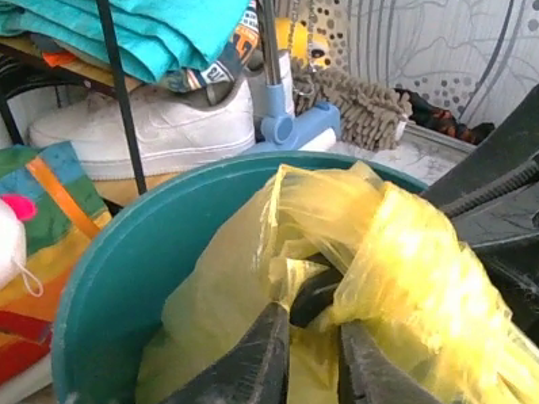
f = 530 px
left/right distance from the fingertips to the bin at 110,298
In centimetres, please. 10.3 centimetres left.
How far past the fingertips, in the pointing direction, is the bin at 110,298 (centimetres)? 6.7 centimetres.
